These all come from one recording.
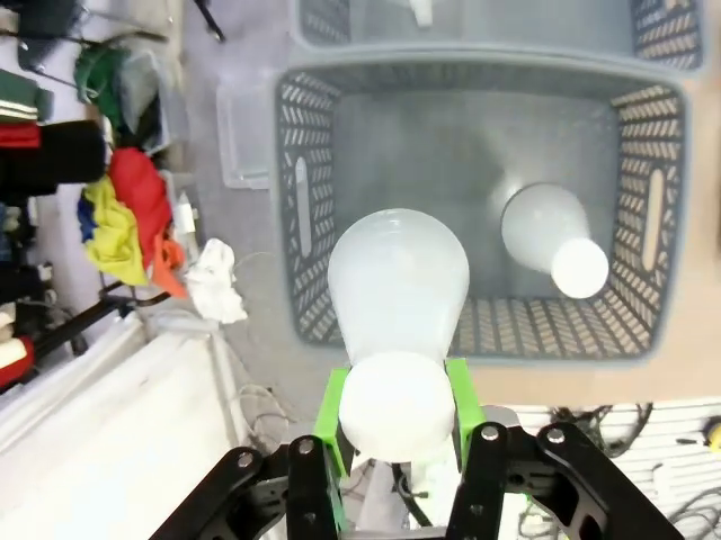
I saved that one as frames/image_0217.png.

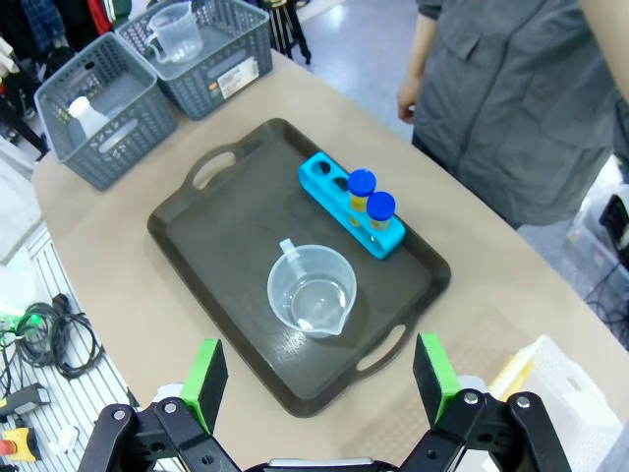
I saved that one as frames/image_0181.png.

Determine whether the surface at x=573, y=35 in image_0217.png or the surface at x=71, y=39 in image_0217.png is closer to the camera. Of the surface at x=573, y=35 in image_0217.png and the surface at x=71, y=39 in image_0217.png, the shallower in depth is the surface at x=573, y=35 in image_0217.png.
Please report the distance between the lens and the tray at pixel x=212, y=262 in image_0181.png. The tray at pixel x=212, y=262 in image_0181.png is at a depth of 20.4 inches.
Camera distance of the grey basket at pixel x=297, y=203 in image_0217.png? Relative to the camera, the grey basket at pixel x=297, y=203 in image_0217.png sits at a depth of 12.7 inches.
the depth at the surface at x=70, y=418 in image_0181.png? The distance from the camera to the surface at x=70, y=418 in image_0181.png is 22.3 inches.
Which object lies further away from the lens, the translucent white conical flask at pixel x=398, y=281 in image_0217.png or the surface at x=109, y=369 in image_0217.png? Of the translucent white conical flask at pixel x=398, y=281 in image_0217.png and the surface at x=109, y=369 in image_0217.png, the more remote from the camera is the surface at x=109, y=369 in image_0217.png.
